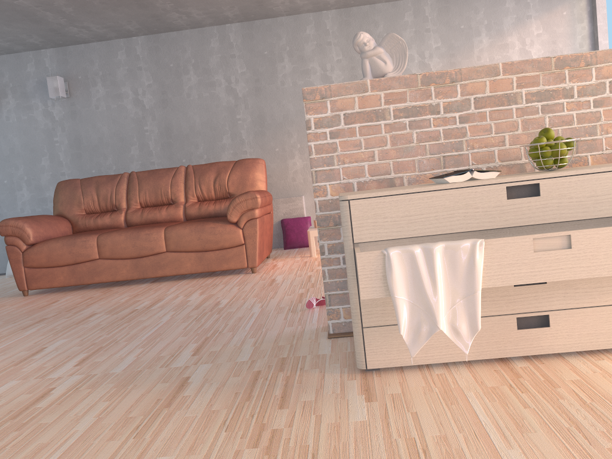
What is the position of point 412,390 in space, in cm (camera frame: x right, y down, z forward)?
(33, 49, 163)

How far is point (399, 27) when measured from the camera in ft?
18.5

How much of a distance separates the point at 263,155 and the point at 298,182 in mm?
485

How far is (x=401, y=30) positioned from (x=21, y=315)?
4.49m

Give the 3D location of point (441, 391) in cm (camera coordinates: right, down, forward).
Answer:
(41, 49, 160)

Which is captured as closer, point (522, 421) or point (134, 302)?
point (522, 421)

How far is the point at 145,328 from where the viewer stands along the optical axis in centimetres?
281

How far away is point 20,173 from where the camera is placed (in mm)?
6061

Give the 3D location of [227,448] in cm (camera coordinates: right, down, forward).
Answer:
(-21, 58, 139)

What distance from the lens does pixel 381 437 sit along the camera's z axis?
4.47ft

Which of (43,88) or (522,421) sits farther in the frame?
(43,88)

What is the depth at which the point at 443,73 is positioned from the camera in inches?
83.9

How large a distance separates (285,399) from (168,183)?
3.60m

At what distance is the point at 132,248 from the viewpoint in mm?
4233

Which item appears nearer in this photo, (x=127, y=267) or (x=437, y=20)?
(x=127, y=267)

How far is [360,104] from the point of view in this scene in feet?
7.09

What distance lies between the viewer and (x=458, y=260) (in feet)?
5.00

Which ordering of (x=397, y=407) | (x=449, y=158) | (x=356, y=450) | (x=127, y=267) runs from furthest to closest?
(x=127, y=267)
(x=449, y=158)
(x=397, y=407)
(x=356, y=450)

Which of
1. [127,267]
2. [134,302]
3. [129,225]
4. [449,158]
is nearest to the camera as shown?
[449,158]

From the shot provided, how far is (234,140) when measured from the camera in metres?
5.86

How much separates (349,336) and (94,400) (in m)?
1.02

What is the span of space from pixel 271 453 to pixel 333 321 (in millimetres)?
953

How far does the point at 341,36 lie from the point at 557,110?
396 cm
